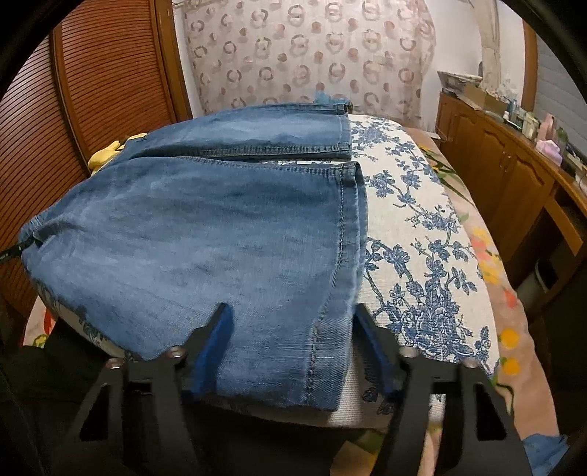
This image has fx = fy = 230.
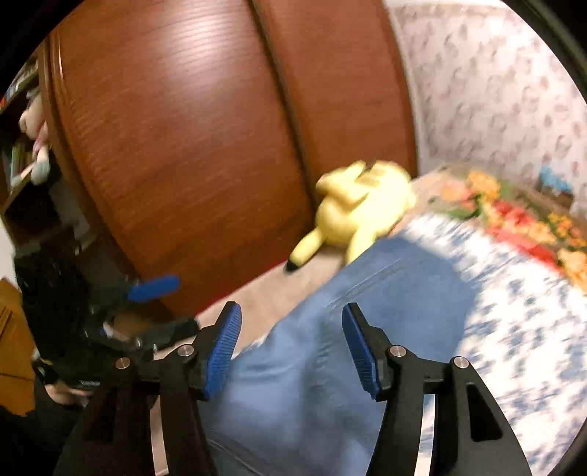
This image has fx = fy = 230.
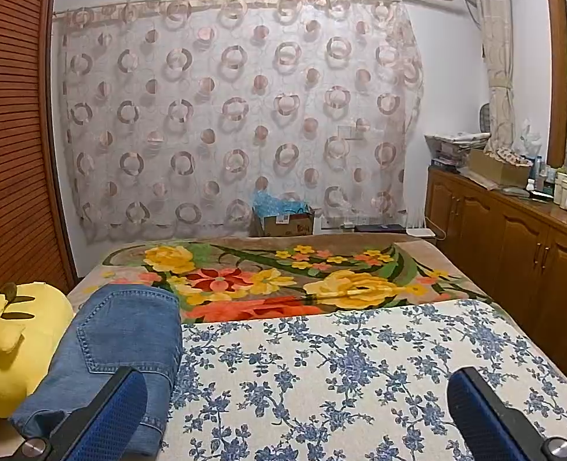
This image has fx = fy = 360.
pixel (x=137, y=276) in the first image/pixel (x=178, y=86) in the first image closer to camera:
pixel (x=137, y=276) in the first image
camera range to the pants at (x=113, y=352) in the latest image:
15 inches
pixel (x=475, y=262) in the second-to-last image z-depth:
11 inches
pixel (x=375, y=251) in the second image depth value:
12 inches
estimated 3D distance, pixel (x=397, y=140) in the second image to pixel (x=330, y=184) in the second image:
25 inches
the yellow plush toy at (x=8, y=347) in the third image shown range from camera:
19 inches
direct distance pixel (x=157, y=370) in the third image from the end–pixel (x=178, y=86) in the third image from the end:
94 inches
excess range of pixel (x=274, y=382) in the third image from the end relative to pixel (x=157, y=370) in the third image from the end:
1 inch
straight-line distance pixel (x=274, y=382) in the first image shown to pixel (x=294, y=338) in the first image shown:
1 inch
